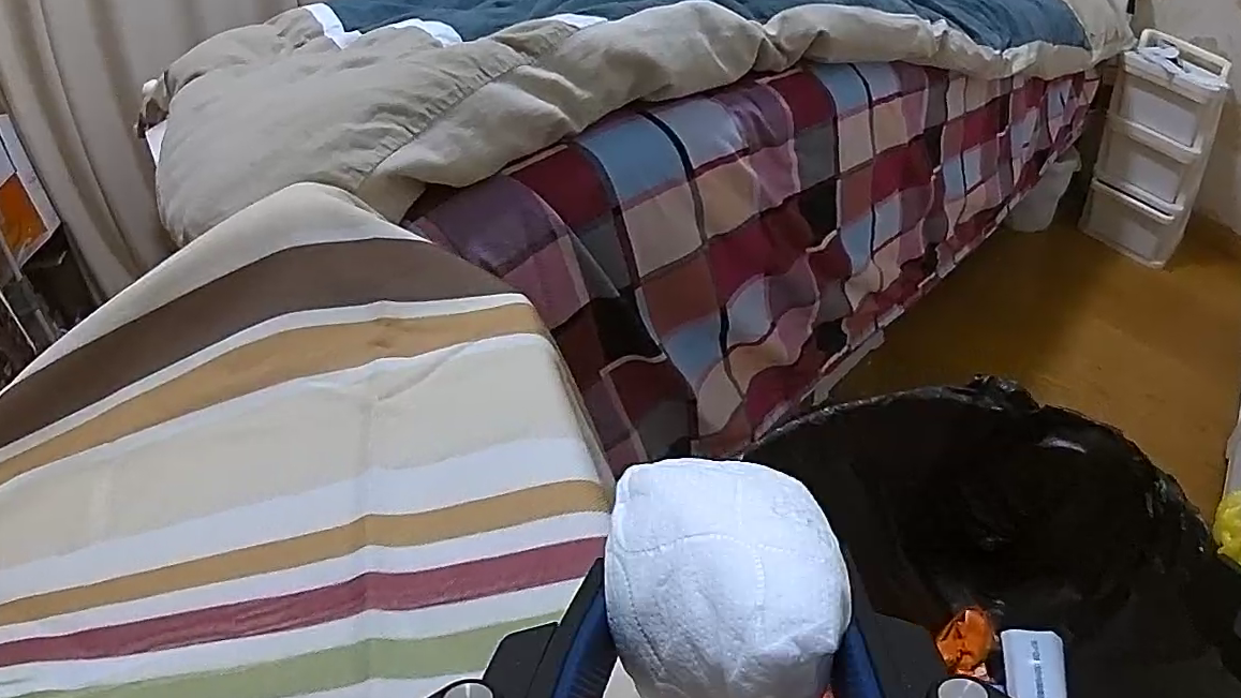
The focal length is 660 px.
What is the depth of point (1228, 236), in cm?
147.4
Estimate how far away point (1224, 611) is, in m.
0.105
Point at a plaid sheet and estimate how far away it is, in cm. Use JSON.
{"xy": [712, 249], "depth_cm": 51.0}
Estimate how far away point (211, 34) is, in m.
1.148
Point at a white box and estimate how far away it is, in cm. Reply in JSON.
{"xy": [1124, 220], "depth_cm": 140.8}
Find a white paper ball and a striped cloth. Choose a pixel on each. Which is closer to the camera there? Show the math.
White paper ball: at (724, 573), depth ≈ 9.6 cm
Striped cloth: at (308, 466), depth ≈ 18.3 cm
Compare the depths: 9.6 < 18.3
Answer: white paper ball
